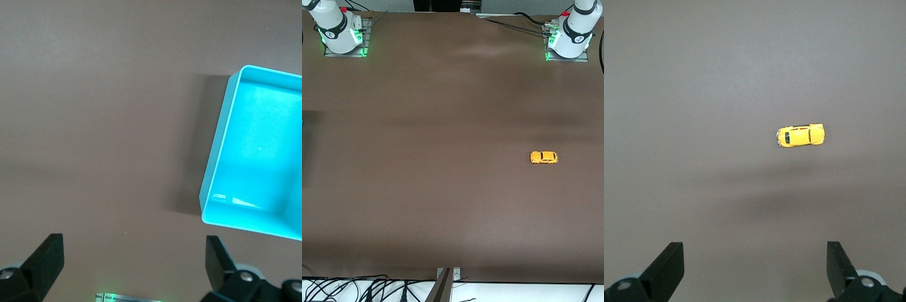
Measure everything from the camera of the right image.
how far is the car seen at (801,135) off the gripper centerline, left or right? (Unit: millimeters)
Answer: 76 millimeters to the right or so.
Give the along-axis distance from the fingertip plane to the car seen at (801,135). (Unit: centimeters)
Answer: Close to 38.9 centimeters.
